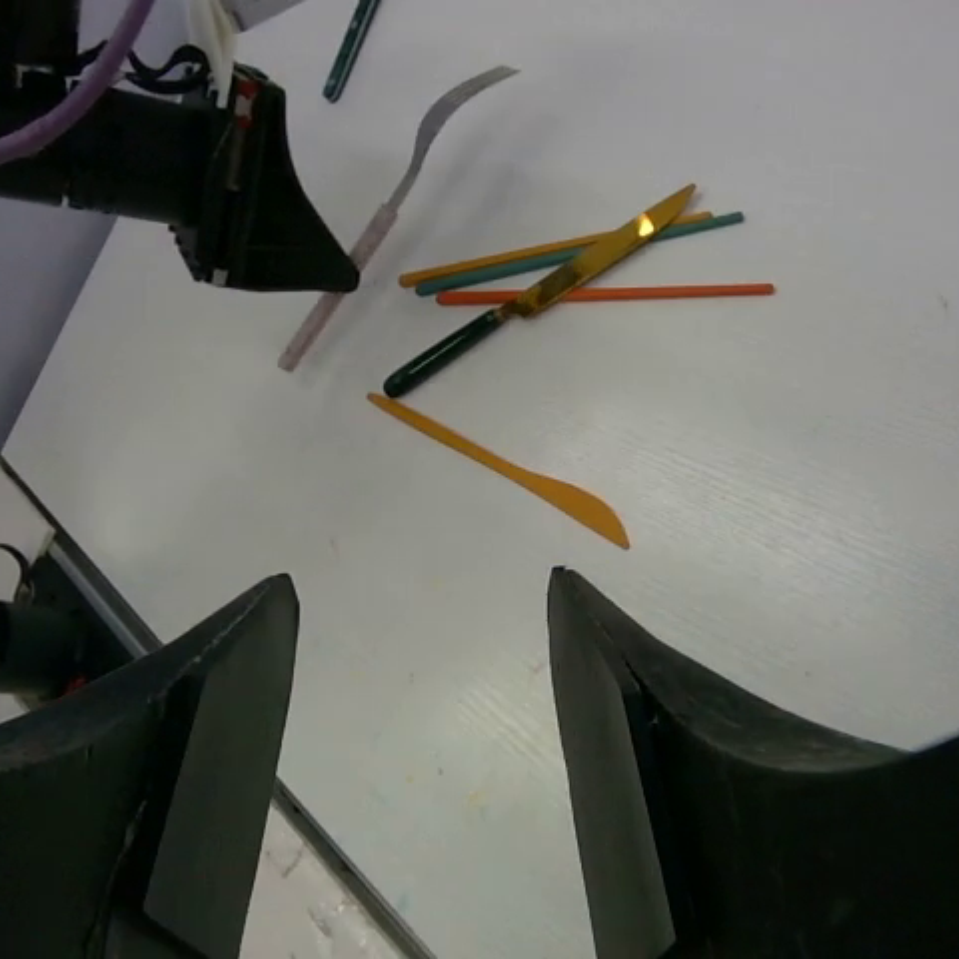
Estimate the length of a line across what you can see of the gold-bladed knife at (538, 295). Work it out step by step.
Physical size ≈ 19.0 cm
Edges: (385, 393), (690, 199)
Size in pixels = √((690 − 385)² + (393 − 199)²) = 361 px
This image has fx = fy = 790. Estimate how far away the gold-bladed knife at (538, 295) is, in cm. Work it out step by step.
Distance = focal length × physical size / size in pixels = 790 × 19.0 / 361 = 41.6 cm
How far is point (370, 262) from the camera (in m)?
0.502
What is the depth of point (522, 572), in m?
0.382
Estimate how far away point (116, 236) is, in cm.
71.2
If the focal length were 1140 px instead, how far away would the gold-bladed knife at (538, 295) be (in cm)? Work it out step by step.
Distance = focal length × physical size / size in pixels = 1140 × 19.0 / 361 = 60.0 cm
